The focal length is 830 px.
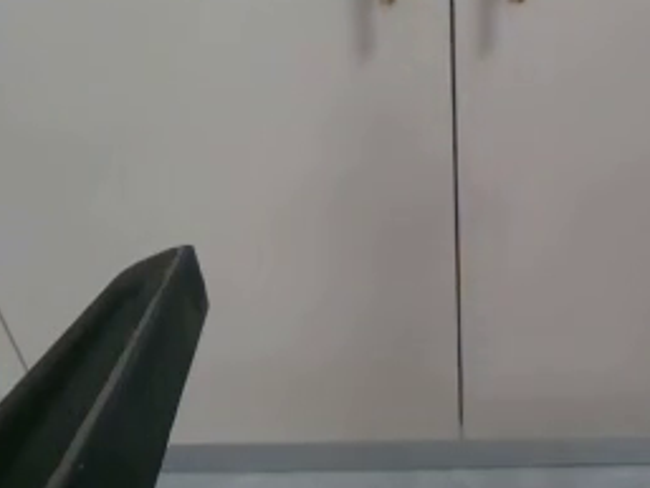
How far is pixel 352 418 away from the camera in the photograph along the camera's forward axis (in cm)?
82.7

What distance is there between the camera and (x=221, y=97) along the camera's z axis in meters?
0.62

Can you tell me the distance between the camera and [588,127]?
0.60 m

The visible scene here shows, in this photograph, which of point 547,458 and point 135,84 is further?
point 547,458

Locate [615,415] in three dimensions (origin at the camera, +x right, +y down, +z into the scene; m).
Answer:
(0.294, 0.173, 0.790)

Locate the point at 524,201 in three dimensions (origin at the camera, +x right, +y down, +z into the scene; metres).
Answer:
(0.161, -0.034, 0.647)

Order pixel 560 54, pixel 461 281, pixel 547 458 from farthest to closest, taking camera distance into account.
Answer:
1. pixel 547 458
2. pixel 461 281
3. pixel 560 54

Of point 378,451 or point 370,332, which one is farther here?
point 378,451

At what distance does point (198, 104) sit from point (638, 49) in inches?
12.45

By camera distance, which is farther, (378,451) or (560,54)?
(378,451)

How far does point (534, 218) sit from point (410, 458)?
394mm

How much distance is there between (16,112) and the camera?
0.65 m

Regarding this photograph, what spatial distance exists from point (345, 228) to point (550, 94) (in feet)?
0.65

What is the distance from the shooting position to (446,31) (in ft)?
1.87

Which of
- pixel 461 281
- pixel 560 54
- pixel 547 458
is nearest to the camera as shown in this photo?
pixel 560 54

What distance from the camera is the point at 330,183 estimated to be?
657mm

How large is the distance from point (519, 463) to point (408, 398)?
0.21 meters

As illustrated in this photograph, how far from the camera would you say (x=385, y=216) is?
671mm

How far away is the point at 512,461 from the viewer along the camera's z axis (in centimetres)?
92.2

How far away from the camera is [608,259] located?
670 millimetres

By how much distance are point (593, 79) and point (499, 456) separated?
499 millimetres

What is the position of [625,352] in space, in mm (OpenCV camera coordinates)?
(282, 101, 734)

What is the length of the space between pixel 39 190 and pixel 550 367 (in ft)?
1.53
